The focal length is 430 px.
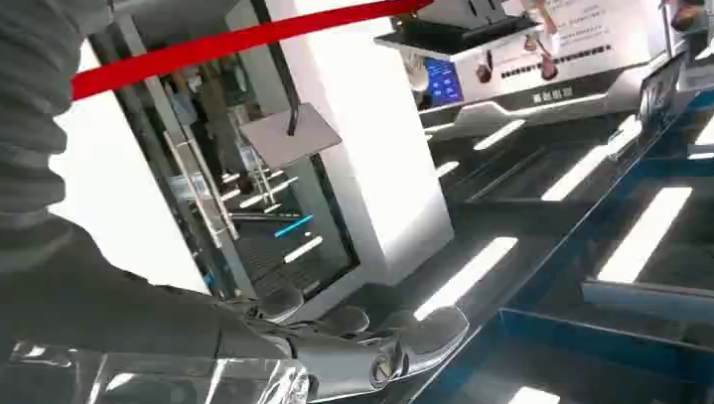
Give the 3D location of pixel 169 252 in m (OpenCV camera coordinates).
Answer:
(-1.261, 0.341, 2.860)

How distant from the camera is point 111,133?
271.6cm

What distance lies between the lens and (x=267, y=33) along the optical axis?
107.0 centimetres

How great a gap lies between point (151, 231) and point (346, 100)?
1716 millimetres

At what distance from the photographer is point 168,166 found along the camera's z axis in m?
2.985

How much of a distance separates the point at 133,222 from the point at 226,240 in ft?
1.986

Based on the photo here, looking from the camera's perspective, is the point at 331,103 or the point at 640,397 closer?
the point at 640,397

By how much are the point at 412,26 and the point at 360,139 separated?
206.0cm

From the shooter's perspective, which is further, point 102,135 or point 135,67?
point 102,135

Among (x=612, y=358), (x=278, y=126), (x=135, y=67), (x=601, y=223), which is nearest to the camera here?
(x=135, y=67)

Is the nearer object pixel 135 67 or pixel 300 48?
pixel 135 67

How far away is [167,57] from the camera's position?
917 millimetres

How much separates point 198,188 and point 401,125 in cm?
176.0

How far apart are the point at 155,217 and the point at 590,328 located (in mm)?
2669

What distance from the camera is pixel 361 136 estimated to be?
346.7 cm

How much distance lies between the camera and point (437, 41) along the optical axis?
4.201 ft

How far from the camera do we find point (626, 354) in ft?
6.872

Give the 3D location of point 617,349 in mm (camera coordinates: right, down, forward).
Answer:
(1297, 738, 2112)

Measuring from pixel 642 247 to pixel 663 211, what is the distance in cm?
46.9

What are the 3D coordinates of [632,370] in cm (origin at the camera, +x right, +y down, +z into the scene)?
(136.3, 83.7, 209.5)

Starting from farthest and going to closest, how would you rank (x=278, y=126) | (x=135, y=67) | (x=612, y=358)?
(x=612, y=358), (x=278, y=126), (x=135, y=67)

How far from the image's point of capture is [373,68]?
355.4cm

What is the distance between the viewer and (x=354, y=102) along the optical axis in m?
3.437
